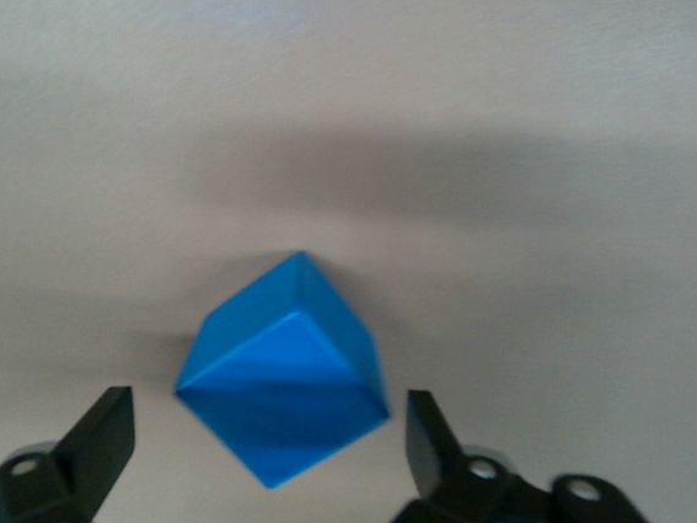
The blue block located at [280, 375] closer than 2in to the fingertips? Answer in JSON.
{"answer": true}
